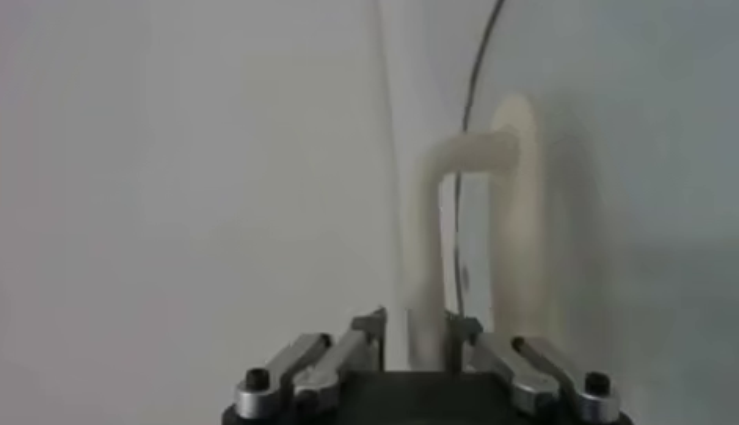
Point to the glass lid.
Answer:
[672, 173]

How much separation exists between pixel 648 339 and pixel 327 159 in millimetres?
382

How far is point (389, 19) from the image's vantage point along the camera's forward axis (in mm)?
503

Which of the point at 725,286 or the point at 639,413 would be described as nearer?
the point at 725,286

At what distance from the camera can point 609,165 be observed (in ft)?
0.701

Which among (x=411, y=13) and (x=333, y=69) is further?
(x=333, y=69)

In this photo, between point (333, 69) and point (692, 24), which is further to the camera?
point (333, 69)

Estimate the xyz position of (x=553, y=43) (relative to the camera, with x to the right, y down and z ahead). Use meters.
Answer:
(0.085, -0.078, 0.234)

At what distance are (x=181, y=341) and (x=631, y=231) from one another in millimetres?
427

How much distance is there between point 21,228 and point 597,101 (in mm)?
509

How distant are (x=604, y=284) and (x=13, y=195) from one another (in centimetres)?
51.7

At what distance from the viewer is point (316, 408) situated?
0.510 feet

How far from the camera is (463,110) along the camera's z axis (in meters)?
0.336

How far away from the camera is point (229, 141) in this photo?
20.69 inches

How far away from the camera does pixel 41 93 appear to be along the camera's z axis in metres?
0.508

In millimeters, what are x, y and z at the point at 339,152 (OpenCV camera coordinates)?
(-30, -62, 537)

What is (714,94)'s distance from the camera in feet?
0.529

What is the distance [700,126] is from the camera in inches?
6.58
